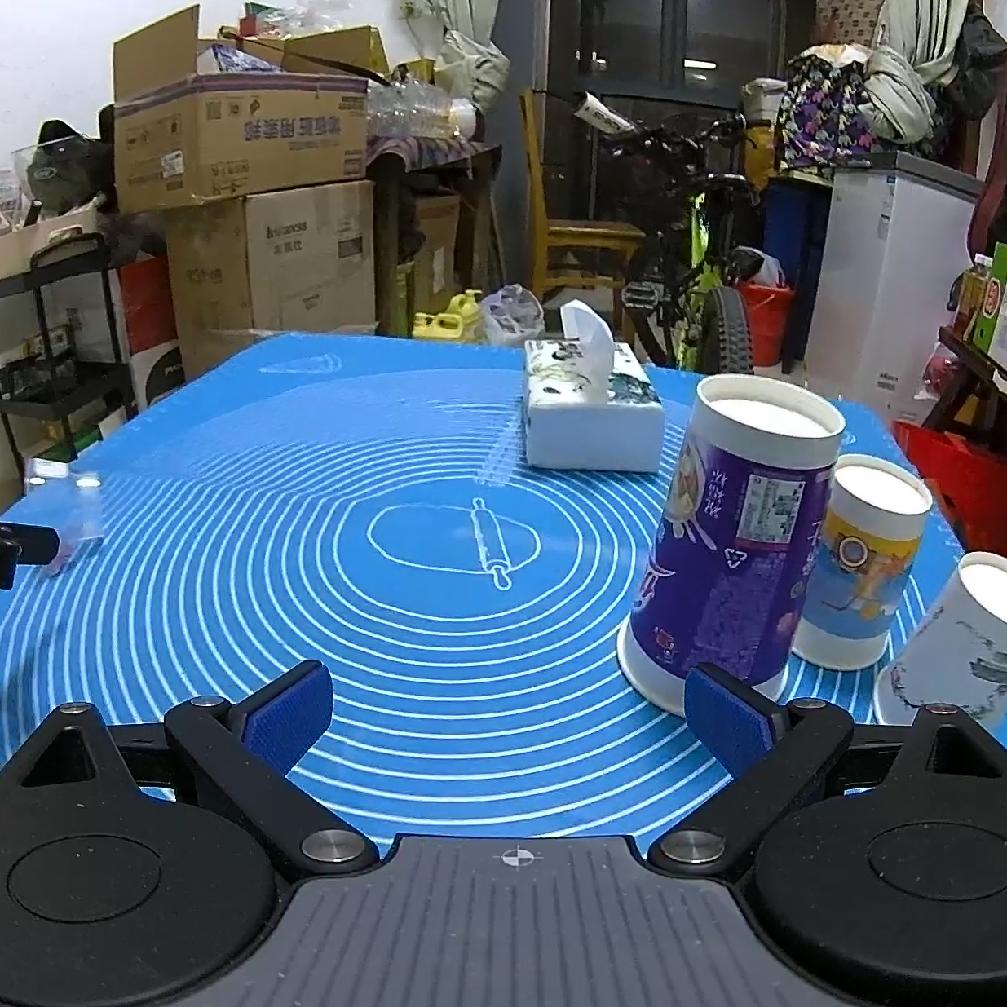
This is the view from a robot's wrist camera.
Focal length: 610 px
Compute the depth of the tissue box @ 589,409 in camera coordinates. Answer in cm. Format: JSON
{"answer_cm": 37.3}
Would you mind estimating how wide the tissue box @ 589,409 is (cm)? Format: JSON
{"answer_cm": 8.6}
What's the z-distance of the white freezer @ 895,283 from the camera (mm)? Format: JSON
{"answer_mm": 1111}
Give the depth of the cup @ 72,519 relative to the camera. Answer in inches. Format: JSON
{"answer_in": 11.3}
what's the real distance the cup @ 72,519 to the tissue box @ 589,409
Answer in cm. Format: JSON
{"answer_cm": 32.4}
